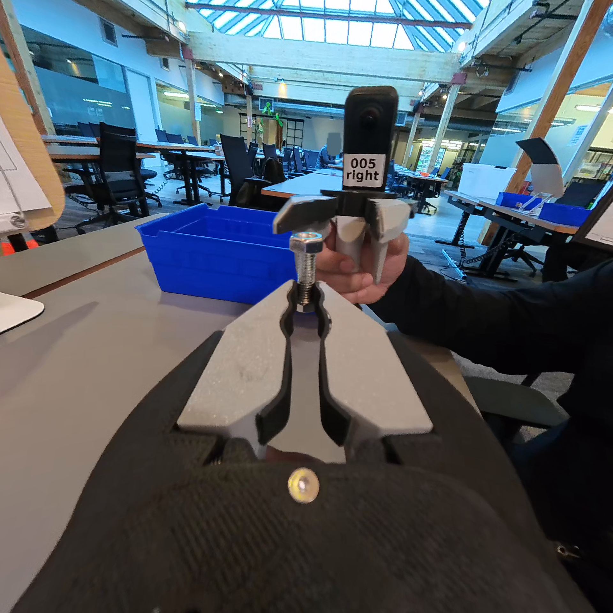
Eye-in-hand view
So how far is the grey tabletop located at (99, 331) from the silver hex bolt located at (306, 255)? Round it. Answer in a sentence. -> The estimated distance from the silver hex bolt located at (306, 255) to the grey tabletop located at (99, 331) is 32 cm.
how far away is pixel (558, 46) from the camera in this shot
Round it. Answer in a sentence. -> The depth of pixel (558, 46) is 422 cm.
Check: the silver hex bolt located at (306, 255) nearer than 19 cm to camera? -> yes
what depth is pixel (337, 354) at
Round it. Answer in a sentence. -> The camera is separated from pixel (337, 354) by 9 cm.
